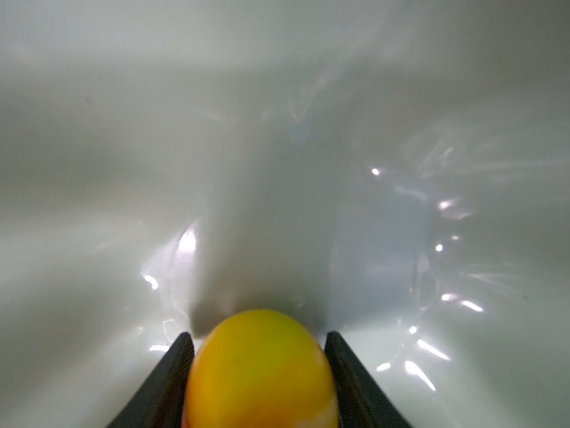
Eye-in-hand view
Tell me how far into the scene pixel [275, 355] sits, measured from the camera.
I'd say 70 mm.
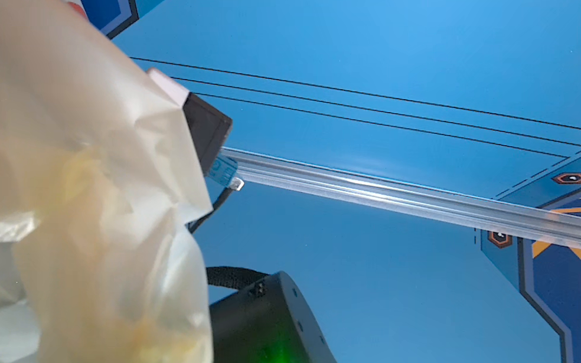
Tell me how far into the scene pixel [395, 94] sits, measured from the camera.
I'd say 652 mm.
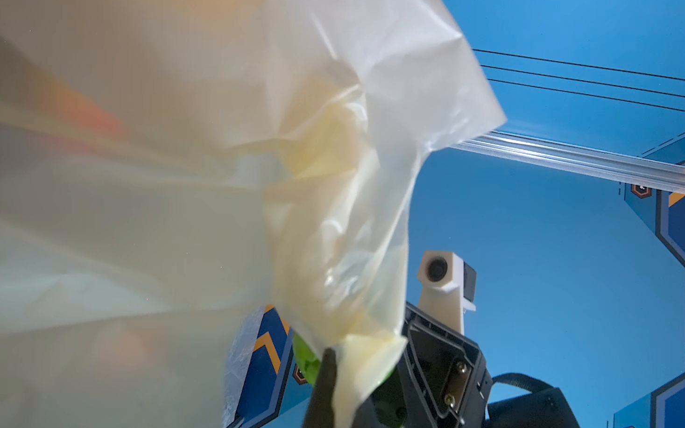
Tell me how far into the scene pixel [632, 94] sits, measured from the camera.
I'd say 539 mm.
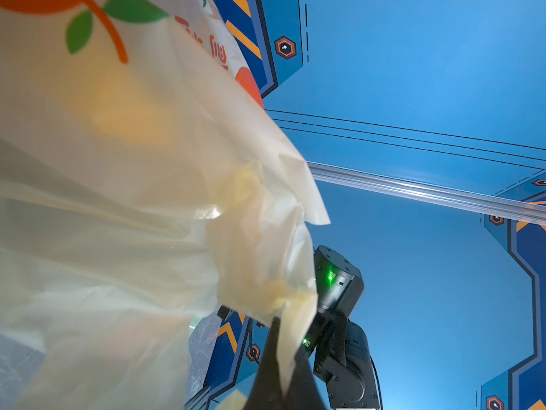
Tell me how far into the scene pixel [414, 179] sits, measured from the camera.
I'd say 740 mm.
